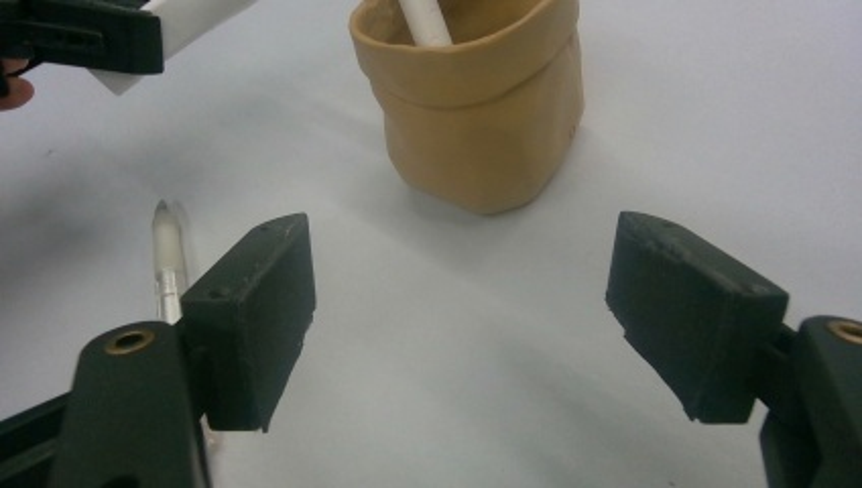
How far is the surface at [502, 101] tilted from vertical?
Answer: approx. 1 degree
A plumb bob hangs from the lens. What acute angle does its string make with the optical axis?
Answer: approx. 38 degrees
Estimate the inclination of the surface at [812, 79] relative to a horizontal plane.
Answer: approx. 0 degrees
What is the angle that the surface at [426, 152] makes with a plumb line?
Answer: approx. 1 degree
